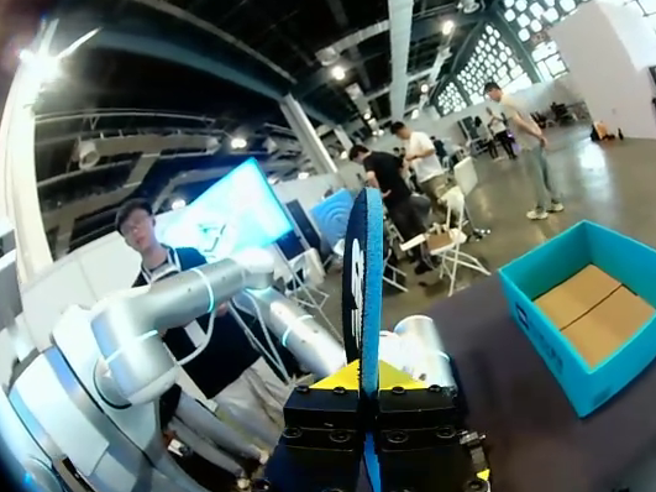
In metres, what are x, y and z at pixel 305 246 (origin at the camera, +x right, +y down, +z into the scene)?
(-0.434, 0.009, 5.062)

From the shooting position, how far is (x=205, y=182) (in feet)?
19.551

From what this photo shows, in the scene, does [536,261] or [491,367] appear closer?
[491,367]

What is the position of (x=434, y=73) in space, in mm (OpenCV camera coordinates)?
(2931, -5348, 6167)

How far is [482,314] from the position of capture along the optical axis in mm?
607

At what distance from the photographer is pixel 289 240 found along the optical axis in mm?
4908

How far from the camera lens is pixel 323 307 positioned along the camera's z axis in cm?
376.2

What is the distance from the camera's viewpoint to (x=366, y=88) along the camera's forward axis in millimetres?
6721

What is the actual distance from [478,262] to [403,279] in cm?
98.9

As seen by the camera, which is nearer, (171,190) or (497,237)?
(497,237)

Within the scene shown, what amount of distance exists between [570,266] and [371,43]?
22.066ft

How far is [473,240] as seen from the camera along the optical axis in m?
2.824

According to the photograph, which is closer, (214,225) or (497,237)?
(214,225)

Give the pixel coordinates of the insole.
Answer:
[363,272]

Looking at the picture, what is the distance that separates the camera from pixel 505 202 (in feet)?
10.529

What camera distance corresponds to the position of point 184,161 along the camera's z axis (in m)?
5.118

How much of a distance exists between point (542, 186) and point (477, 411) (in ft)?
9.850

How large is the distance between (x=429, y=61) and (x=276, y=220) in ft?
24.100
